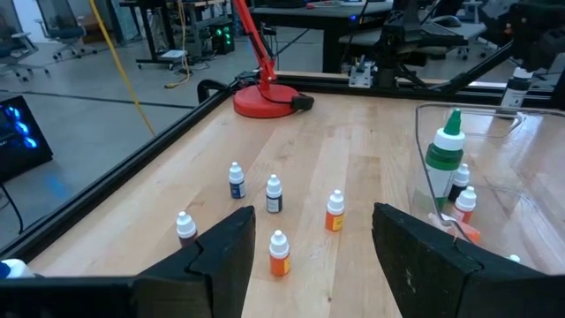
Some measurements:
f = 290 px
pixel (42, 245) camera range:
0.301 m
pixel (17, 124) z distance from camera:
1.848 m
pixel (199, 34) camera distance:
3.730 m
pixel (138, 45) distance from pixel (42, 245):
5.683 m
depth reading for pixel (138, 45):
5.014 m
pixel (378, 232)–pixel (17, 124) distance:
2.511 m
depth reading for pixel (378, 232):
0.098 m
